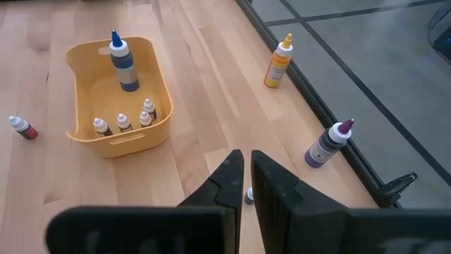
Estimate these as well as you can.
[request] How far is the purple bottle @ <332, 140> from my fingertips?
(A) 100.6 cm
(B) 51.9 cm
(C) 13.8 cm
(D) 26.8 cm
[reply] D
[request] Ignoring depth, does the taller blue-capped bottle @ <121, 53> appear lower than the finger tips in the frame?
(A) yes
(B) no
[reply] B
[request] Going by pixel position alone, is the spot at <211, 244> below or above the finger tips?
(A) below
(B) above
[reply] A
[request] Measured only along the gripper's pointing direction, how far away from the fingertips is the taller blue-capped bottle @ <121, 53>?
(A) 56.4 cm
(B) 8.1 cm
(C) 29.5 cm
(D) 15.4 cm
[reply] C
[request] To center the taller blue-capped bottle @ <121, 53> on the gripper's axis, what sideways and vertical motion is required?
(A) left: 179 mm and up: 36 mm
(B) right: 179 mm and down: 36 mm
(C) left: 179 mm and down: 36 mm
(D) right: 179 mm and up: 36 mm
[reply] A
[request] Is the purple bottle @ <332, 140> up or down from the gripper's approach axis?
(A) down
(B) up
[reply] A
